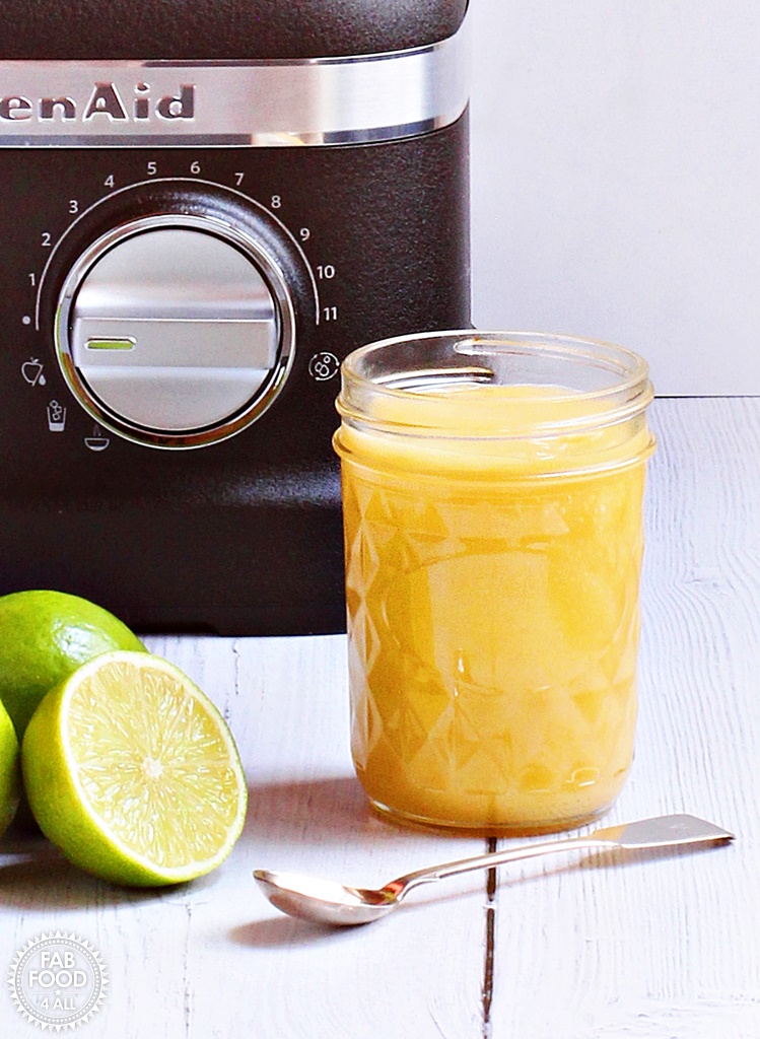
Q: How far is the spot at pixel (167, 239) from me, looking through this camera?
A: 576 mm.
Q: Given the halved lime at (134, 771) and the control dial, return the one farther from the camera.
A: The control dial.
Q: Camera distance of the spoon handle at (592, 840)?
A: 492 mm.
